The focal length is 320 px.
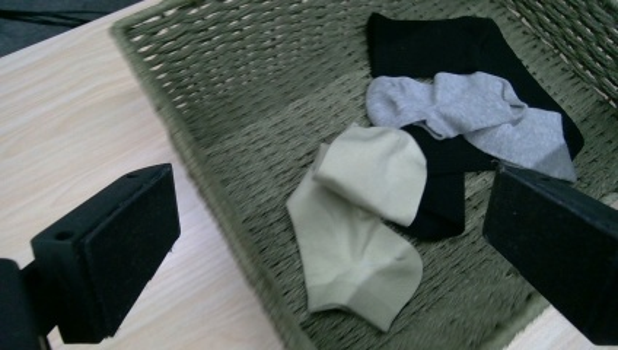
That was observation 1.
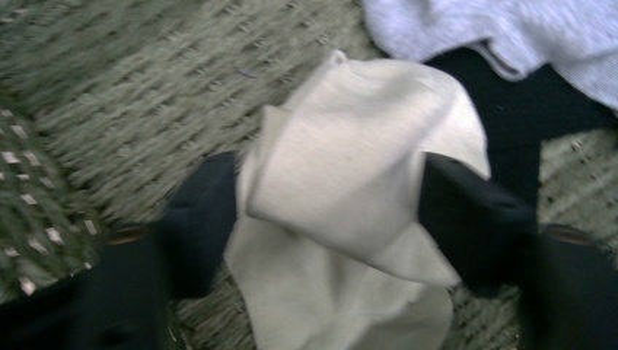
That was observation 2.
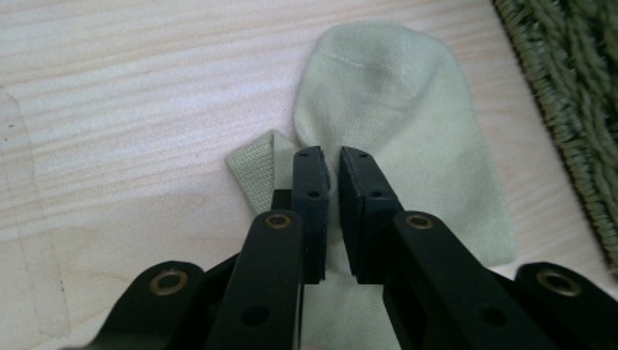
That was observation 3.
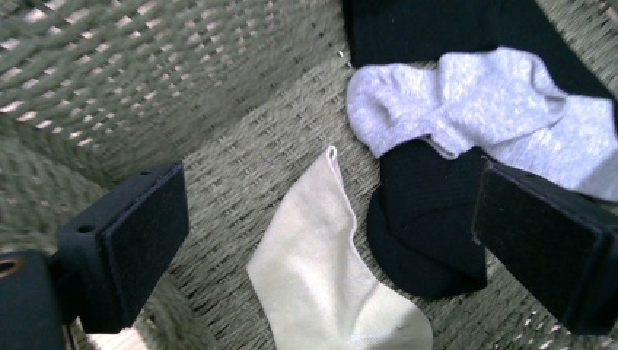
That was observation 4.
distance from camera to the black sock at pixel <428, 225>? 0.201 m
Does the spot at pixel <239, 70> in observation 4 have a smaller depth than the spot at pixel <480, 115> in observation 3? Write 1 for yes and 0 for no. 0
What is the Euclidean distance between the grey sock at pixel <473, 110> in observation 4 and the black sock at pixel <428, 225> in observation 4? 0.080 m
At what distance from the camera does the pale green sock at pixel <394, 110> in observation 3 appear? 0.111 m
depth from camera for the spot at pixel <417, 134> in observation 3 0.110 m
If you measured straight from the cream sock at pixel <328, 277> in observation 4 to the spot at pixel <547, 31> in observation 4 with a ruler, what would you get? 0.245 m
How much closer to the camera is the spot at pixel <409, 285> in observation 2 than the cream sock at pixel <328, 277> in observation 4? 0.045 m
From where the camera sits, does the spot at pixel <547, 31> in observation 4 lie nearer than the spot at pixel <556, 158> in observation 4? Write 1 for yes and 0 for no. 0
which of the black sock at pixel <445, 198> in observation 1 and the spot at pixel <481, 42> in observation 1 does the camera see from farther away The spot at pixel <481, 42> in observation 1
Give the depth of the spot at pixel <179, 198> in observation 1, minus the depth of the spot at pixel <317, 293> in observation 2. 0.130 m
